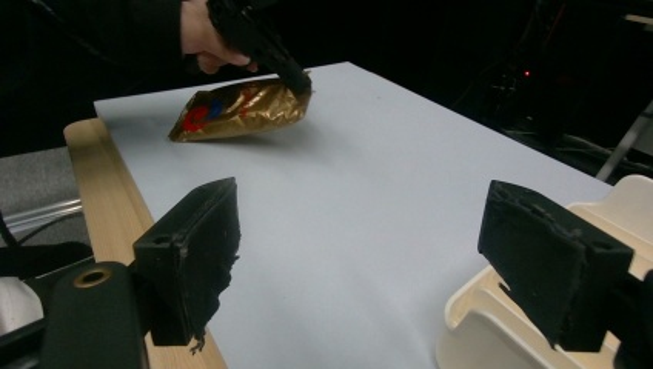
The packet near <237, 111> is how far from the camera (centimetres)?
That's 42 cm.
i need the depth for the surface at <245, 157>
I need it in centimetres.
Roughly 42 cm from the viewpoint.
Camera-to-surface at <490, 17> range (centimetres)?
Roughly 140 cm from the viewpoint.
